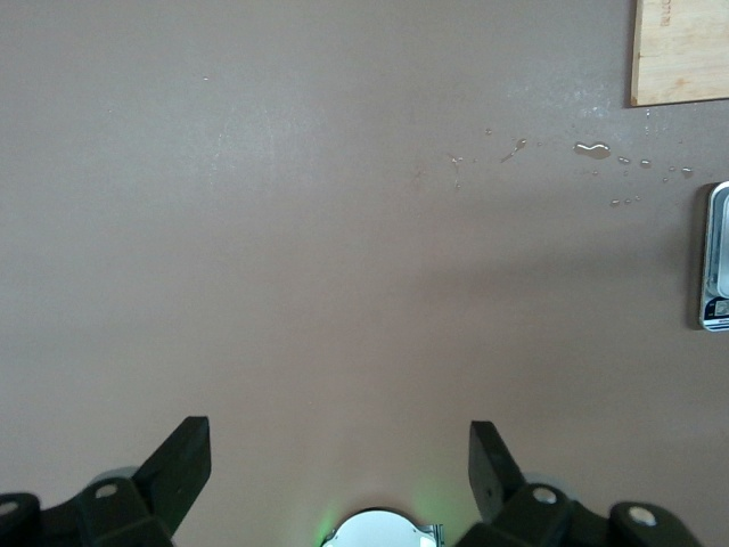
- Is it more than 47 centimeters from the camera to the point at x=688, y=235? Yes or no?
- yes
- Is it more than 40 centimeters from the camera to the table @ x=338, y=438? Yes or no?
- yes
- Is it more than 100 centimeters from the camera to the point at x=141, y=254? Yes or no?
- no
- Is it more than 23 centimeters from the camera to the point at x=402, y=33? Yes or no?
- yes
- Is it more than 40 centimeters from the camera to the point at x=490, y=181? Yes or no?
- yes
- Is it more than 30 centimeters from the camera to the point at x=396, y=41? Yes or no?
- yes
